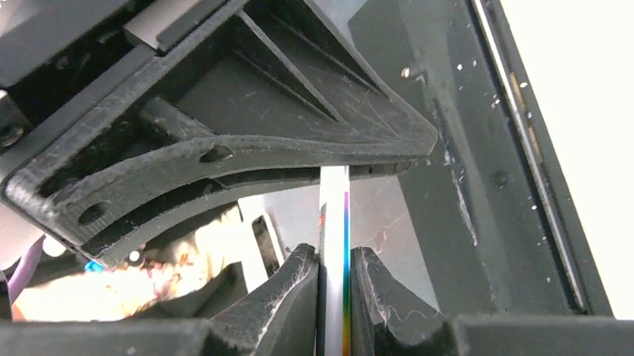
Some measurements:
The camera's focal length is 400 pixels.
> How far is the marker at (332, 325) from where the fingertips are in m? Round it.
0.04
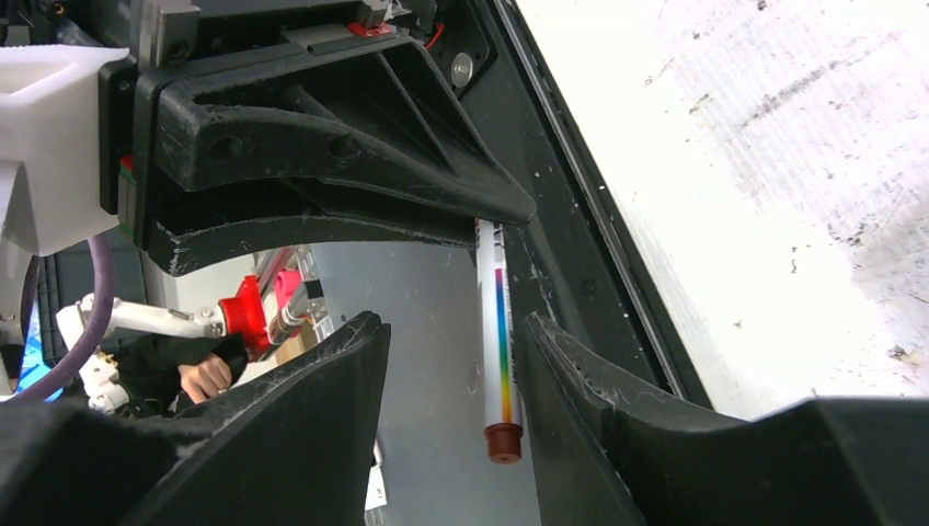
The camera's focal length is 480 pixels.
> How far is the marker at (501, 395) from where the fingertips are in m? Round it.
0.03
